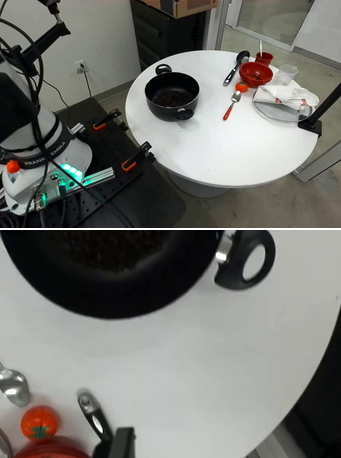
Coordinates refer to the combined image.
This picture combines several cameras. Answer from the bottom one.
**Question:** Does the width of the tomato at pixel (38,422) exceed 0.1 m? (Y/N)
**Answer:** N.

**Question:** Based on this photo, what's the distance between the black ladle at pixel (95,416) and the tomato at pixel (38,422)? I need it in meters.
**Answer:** 0.089 m.

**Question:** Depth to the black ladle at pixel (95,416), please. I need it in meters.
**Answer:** 0.679 m.

